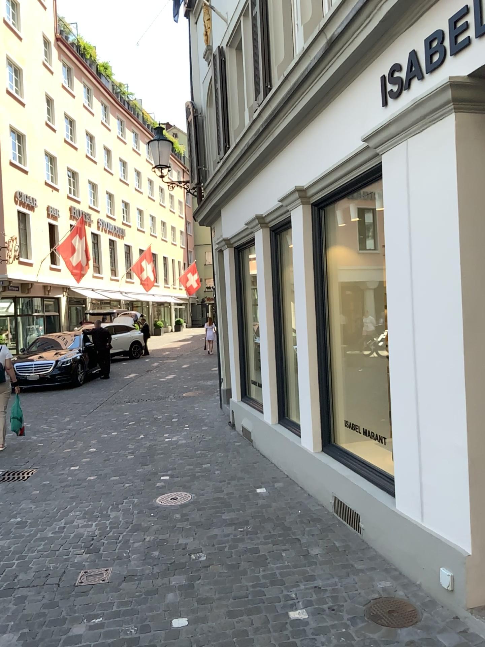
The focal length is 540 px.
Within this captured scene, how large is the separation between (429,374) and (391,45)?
1904mm

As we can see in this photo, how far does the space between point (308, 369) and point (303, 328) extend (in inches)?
14.4

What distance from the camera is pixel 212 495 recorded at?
489 cm

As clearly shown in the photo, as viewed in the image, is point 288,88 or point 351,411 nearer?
point 288,88

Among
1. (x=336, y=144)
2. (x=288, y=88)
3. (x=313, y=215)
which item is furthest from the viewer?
(x=313, y=215)

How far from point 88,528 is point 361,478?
86.3 inches

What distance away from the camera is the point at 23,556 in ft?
12.8

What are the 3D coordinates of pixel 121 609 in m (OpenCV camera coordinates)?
(-0.70, 1.64, 3.08)

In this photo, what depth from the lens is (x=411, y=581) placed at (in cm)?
314

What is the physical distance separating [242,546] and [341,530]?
2.42ft

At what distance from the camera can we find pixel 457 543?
273 cm

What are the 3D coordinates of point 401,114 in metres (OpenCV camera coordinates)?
(0.87, -1.14, 2.97)

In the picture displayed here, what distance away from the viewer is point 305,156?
4.51m

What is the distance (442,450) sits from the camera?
9.36 ft

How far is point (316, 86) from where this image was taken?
3816 millimetres

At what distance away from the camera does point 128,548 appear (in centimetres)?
388

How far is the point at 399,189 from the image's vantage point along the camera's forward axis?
3084mm

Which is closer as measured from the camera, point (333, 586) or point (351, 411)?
point (333, 586)

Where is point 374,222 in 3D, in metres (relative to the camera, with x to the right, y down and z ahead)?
(1.14, -0.87, 4.74)

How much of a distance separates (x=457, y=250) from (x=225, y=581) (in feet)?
7.69

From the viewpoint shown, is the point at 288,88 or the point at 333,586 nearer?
the point at 333,586

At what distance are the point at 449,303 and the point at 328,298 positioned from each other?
2.08m

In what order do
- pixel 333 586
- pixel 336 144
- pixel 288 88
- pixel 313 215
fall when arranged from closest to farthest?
pixel 333 586 → pixel 336 144 → pixel 288 88 → pixel 313 215
